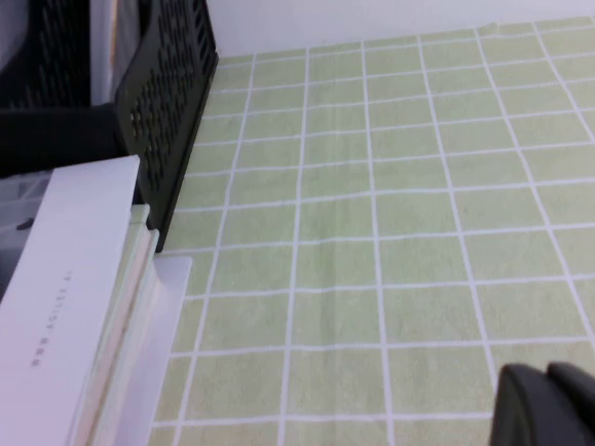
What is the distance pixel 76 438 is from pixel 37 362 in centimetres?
3.5

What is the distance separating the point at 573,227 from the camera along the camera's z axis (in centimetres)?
35.5

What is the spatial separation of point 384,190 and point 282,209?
0.067 m

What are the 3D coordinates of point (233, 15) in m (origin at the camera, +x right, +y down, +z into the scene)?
(-0.056, -0.183, 0.553)

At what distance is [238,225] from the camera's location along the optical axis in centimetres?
39.2

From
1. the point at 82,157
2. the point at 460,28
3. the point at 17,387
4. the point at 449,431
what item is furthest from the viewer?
the point at 460,28

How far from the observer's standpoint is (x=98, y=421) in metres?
0.244

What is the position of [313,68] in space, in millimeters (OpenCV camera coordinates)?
(14, -134, 542)

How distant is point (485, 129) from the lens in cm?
43.4

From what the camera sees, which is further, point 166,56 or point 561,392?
point 166,56

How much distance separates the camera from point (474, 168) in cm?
40.4

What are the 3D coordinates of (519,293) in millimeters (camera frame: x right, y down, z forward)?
(114, 36, 324)

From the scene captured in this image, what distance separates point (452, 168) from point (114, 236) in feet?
0.746

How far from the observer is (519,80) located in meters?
0.475

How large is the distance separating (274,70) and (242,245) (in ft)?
0.747

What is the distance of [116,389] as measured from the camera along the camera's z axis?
271 millimetres

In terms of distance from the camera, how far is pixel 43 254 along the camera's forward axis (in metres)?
0.274

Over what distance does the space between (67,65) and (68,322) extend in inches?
10.70

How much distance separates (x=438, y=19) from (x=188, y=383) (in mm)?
394

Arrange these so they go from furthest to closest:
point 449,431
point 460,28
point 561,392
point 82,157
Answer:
point 460,28, point 82,157, point 449,431, point 561,392

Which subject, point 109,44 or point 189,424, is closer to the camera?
point 189,424

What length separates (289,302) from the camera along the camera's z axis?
33.6cm

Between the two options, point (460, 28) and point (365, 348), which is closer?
point (365, 348)
